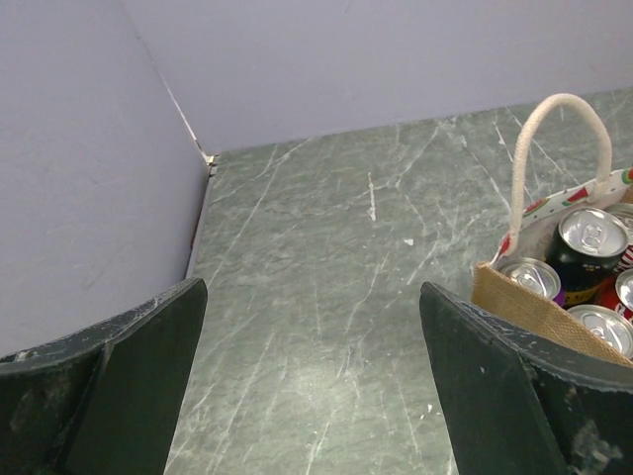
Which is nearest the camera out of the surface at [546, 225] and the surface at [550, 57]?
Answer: the surface at [546, 225]
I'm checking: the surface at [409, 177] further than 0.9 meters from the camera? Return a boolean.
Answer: false
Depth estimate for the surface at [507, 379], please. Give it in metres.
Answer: 0.083 meters
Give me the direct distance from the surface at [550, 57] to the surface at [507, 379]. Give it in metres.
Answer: 0.711 meters
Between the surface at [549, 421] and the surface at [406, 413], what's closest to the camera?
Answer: the surface at [549, 421]
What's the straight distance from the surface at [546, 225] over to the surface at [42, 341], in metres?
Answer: 0.494 meters
